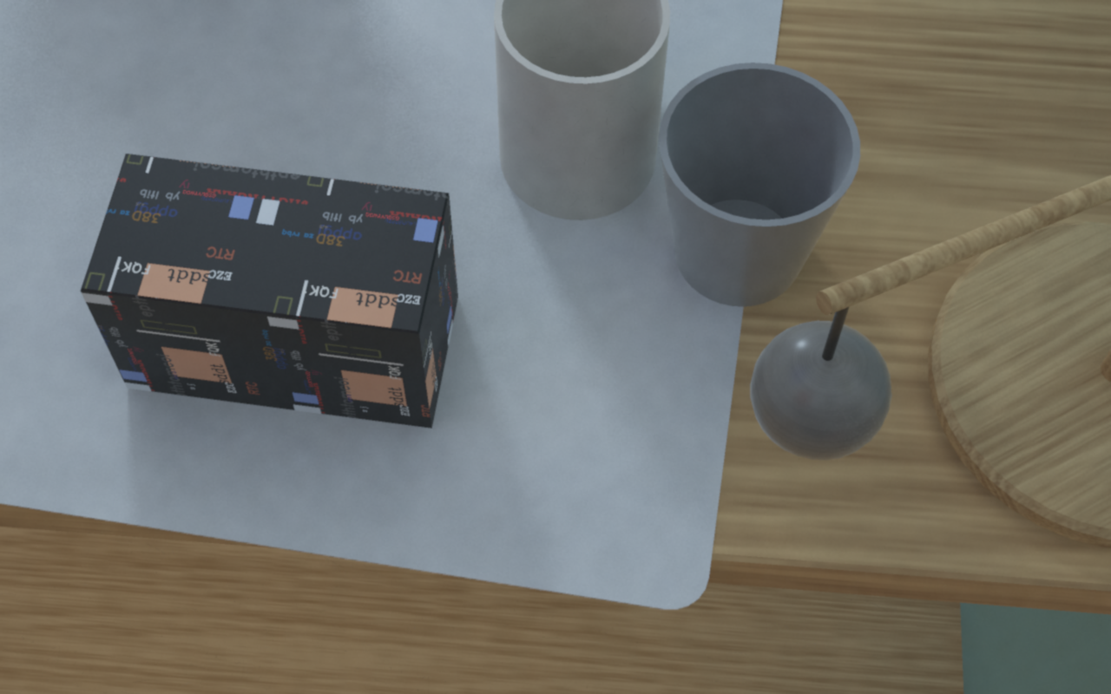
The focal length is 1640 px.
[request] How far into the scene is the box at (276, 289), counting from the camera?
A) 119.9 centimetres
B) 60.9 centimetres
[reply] B
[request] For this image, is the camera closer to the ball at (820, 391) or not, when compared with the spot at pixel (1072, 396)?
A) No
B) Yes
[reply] B
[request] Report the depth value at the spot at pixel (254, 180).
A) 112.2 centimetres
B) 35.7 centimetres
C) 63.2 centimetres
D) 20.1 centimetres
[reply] C
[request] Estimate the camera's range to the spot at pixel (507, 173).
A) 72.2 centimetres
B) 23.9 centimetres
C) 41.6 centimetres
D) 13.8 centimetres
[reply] A
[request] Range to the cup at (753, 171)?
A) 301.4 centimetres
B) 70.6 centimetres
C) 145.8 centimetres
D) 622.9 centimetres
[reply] B
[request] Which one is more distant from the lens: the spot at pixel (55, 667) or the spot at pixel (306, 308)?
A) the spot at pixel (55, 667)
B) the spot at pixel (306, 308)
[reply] A
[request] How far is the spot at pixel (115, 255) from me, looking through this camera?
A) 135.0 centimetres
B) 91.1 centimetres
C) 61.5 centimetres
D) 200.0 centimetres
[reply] C
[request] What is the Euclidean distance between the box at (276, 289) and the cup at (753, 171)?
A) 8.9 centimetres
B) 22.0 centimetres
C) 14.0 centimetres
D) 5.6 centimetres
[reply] B
